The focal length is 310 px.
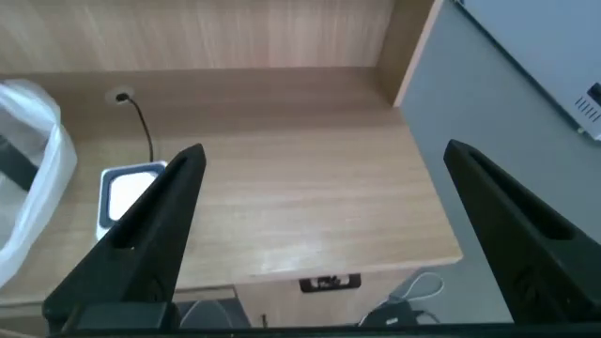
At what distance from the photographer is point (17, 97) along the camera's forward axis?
0.476 metres

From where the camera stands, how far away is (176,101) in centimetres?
52.8

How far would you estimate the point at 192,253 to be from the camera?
39.1cm

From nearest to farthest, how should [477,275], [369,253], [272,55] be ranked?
1. [369,253]
2. [272,55]
3. [477,275]

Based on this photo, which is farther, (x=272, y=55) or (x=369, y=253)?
(x=272, y=55)

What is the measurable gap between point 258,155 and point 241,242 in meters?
0.143

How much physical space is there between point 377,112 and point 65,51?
56.4 cm

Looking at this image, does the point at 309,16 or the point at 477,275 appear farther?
the point at 477,275

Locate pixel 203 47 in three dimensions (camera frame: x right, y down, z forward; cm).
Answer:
(-17.8, -22.4, 56.4)

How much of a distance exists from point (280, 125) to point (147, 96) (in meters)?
0.238

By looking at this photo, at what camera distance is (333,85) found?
58.6 cm

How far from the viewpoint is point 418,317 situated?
1.106 m

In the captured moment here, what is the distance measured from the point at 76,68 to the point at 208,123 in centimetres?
28.4

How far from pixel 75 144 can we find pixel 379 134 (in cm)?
49.2

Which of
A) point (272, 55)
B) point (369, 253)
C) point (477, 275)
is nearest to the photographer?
point (369, 253)

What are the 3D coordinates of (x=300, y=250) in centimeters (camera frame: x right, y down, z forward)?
(0.0, 10.7, 40.3)

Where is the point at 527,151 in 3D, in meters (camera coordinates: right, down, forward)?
(1.168, -0.087, 1.566)

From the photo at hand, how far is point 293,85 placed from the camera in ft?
1.883

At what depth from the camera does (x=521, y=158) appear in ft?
5.053

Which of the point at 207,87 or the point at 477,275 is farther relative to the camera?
the point at 477,275

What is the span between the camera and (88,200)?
428mm

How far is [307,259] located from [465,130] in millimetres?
1522

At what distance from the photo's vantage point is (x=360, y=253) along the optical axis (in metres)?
0.408
